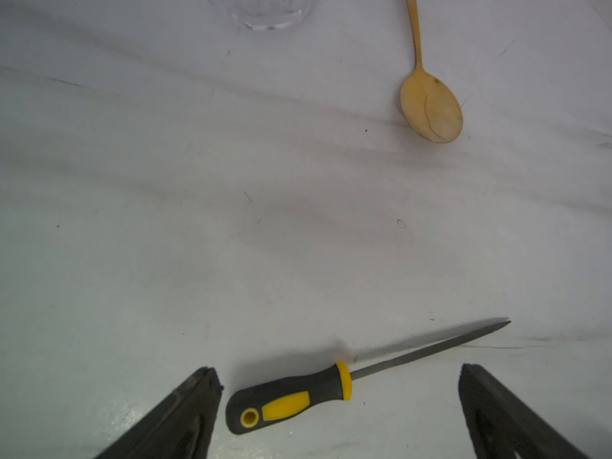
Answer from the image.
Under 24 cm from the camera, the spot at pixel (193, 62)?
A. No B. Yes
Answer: B. Yes
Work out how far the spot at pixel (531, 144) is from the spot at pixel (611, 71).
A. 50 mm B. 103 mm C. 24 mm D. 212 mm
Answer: B. 103 mm
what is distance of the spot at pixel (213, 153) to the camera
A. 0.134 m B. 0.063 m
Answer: A. 0.134 m
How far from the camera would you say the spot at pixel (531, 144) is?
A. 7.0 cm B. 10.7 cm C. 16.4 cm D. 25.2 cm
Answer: C. 16.4 cm
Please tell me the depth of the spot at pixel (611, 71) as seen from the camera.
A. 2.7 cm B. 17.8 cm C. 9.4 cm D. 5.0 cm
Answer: B. 17.8 cm
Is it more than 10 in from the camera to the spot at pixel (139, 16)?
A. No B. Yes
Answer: A. No
